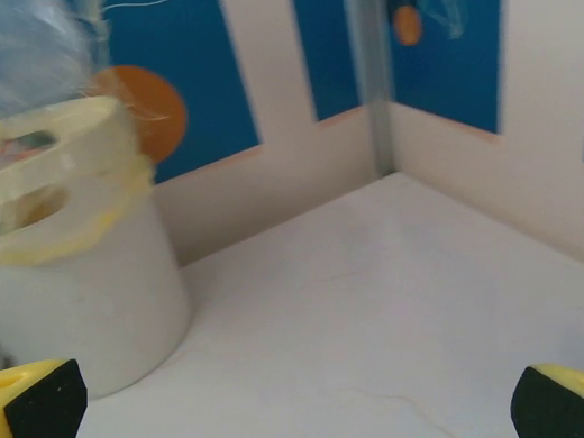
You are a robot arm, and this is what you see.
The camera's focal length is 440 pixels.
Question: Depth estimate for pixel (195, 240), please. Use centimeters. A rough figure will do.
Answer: 79 cm

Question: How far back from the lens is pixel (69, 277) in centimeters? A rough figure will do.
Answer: 44 cm

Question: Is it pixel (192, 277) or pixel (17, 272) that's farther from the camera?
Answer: pixel (192, 277)

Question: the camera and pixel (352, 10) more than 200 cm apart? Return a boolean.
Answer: false

